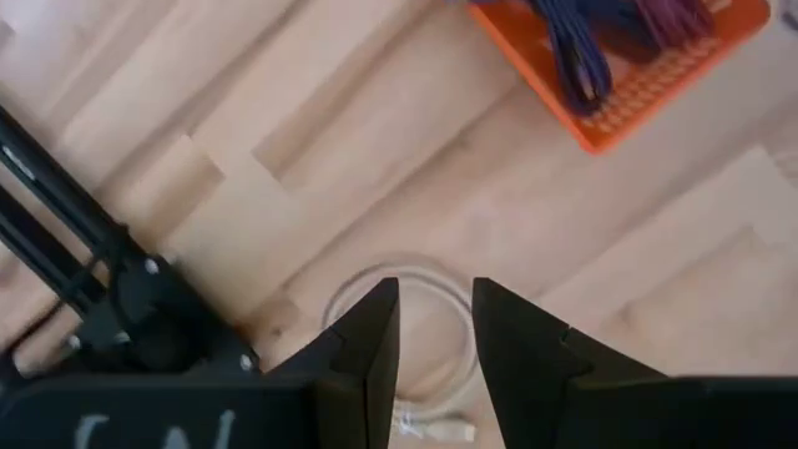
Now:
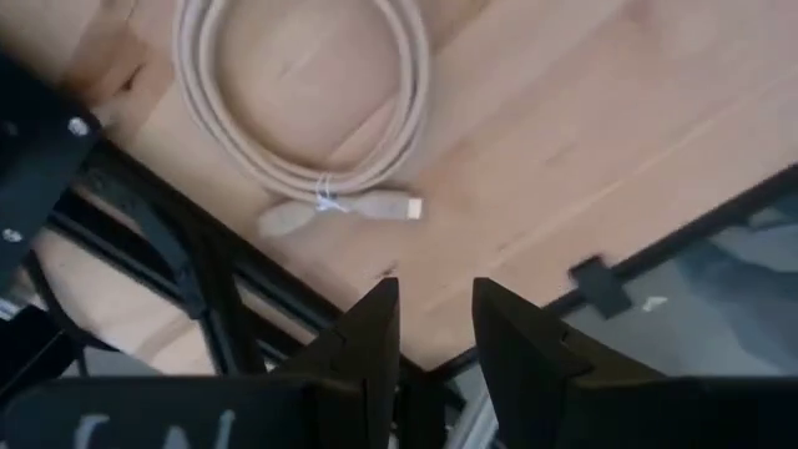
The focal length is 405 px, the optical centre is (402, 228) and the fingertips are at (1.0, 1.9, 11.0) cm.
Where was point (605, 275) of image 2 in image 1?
out of view
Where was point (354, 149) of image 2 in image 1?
[427, 386]
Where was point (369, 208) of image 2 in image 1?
[437, 433]
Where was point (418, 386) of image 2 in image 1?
out of view
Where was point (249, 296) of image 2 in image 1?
out of view
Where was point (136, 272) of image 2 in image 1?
out of view
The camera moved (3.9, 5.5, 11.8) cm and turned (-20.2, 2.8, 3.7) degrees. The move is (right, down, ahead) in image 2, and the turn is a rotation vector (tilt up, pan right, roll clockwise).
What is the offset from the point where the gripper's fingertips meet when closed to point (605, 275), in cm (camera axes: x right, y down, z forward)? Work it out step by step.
Same point in image 1: out of view, so can't triangulate
Depth by eye: about 28.6 cm
Right of the camera: about 14.5 cm
Down from the camera: about 3.3 cm
From the fingertips = (right, down, depth) - fingertips = (14.5, 3.3, 28.6) - (1.0, 1.9, 11.0) = (13.5, 1.4, 17.6) cm
Between the fingers? no
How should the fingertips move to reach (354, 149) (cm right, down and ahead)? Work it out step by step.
Same point in image 1: (427, 386)
Lens distortion: small
Corrected for the turn = (427, 386) rotated by (20.2, -2.8, -3.7) degrees = (411, 235)
Parallax in y = 235 - 149 = 86 px
Pixels from centre = 235 - 228 = 7 px
Depth = (focal length * move down - pixels from centre * move ahead) / parallax = (405 * 5.5 - 7 * 11.8) / 86 = (2227.5 - 82.6) / 86 = 2144.9 / 86 = 24.9 cm
Right of the camera = (x - centre x) * depth / focal length = (354 - 402) * 24.9 / 405 = -3.0 cm
Down from the camera = (y - centre y) * depth / focal length = (149 - 228) * 24.9 / 405 = -4.9 cm
From the fingertips = (right, down, depth) - fingertips = (-3.0, -4.9, 24.9) - (1.0, 1.9, 11.0) = (-4.0, -6.8, 13.9) cm
Between the fingers? no
